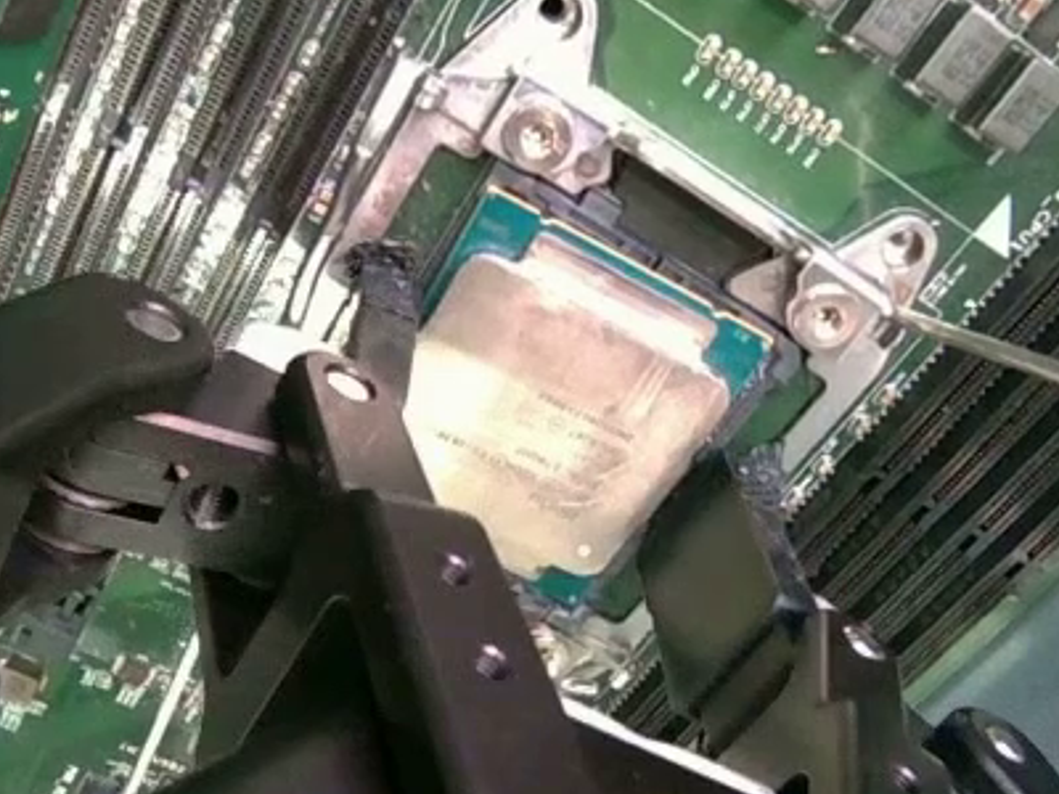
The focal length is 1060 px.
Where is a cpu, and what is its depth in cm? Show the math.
Position in the image: (565, 416)
Endpoints: (421, 336), (680, 474)
Span in pixels = √((680 − 421)² + (474 − 336)²) = 293 px
Actual span ≈ 4.2 cm
Distance from the camera = focal length × actual span / span in pixels = 1060 × 4.2 / 293 = 15.2 cm
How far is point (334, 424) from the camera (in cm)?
10.3
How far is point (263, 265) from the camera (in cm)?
14.1
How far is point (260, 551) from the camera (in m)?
0.11
